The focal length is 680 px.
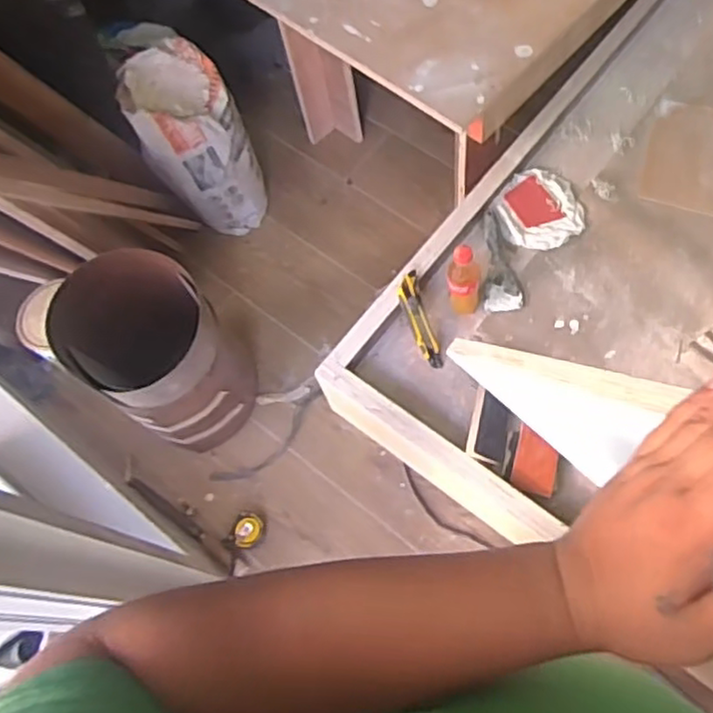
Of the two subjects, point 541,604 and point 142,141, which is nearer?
point 541,604

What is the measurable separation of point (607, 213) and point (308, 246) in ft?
2.58

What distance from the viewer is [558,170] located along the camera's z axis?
1269mm

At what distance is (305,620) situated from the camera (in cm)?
36.1

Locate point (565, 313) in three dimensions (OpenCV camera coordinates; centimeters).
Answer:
(37.7, -7.8, 118.2)

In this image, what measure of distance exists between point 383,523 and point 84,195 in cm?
88.9

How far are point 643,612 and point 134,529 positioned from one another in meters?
1.21

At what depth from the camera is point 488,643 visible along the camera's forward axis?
1.140ft

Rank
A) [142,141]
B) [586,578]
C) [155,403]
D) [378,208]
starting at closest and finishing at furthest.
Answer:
[586,578] < [155,403] < [142,141] < [378,208]

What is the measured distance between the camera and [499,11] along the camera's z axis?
1214 mm

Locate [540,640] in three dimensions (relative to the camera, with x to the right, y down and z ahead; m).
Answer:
(0.091, 0.138, 0.340)

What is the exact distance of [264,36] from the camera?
1742 millimetres

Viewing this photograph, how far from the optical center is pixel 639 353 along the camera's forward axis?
113.2 cm

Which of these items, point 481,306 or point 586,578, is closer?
point 586,578

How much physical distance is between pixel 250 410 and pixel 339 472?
0.784ft

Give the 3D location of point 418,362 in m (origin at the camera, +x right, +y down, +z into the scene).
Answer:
(0.111, 0.007, 1.187)

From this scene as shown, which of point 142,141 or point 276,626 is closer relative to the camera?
point 276,626

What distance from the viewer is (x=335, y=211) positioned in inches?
68.94

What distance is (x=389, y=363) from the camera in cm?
119.2

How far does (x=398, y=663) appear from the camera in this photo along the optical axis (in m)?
0.35

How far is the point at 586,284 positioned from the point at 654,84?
1.740ft

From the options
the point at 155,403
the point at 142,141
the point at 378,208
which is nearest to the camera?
the point at 155,403

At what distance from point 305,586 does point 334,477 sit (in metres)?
1.15
